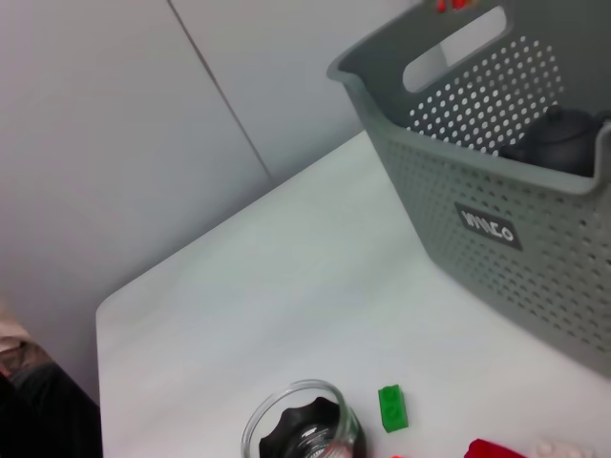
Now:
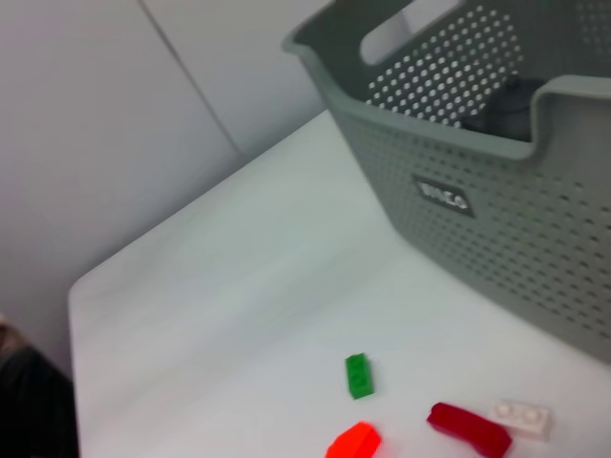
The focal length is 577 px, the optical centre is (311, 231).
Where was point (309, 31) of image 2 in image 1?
[354, 59]
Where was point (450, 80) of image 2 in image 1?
[490, 109]
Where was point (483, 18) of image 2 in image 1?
[526, 49]
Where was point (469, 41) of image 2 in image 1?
[510, 71]
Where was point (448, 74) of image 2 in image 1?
[488, 103]
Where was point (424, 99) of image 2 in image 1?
[463, 127]
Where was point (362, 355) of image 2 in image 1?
[396, 387]
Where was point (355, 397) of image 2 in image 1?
[389, 430]
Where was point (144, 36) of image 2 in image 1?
[184, 58]
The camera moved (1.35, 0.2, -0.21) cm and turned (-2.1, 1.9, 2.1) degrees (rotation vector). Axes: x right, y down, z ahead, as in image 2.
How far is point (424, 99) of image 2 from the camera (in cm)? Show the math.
Match in image 1: (463, 127)
Lens distortion: small
With the camera's turn undone = (463, 127) rotated by (2.1, -1.9, -2.1) degrees = (439, 101)
Parallax in x = 439 - 424 = 15 px
Pixels from centre = 439 - 311 = 128 px
Depth = (focal length * move right - pixels from centre * move ahead) / parallax = (577 * 1.35 - 128 * (-0.21)) / 15 = (778.95 - (-26.88)) / 15 = 805.83 / 15 = 53.7 cm
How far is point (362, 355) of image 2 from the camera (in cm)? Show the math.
Match in image 1: (396, 387)
Lens distortion: small
With the camera's turn undone = (396, 387) rotated by (2.1, -1.9, -2.1) degrees = (381, 361)
Parallax in x = 381 - 362 = 19 px
Pixels from centre = 381 - 311 = 70 px
Depth = (focal length * move right - pixels from centre * move ahead) / parallax = (577 * 1.35 - 70 * (-0.21)) / 19 = (778.95 - (-14.7)) / 19 = 793.65 / 19 = 41.8 cm
